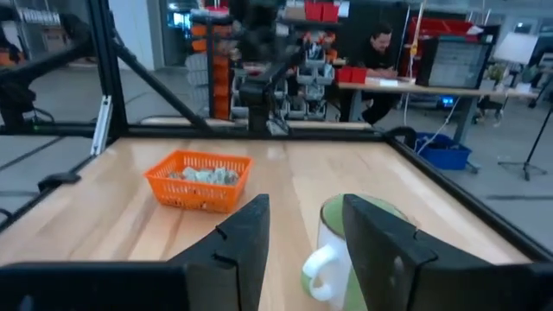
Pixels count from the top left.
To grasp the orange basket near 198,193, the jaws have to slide left.
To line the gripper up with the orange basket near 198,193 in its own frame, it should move 13.3 centimeters left and 14.5 centimeters down.
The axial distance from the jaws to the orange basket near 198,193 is 28.3 centimeters.
